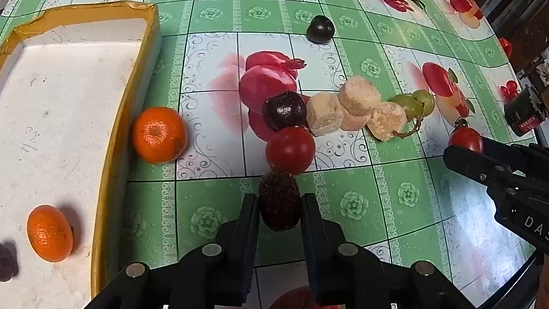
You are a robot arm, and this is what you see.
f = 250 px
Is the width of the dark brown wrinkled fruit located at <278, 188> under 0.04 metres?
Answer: Yes
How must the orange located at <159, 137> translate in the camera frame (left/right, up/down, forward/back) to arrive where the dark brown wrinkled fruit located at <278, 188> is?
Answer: 0.069 metres to the right; 0.023 metres down; 0.022 metres back
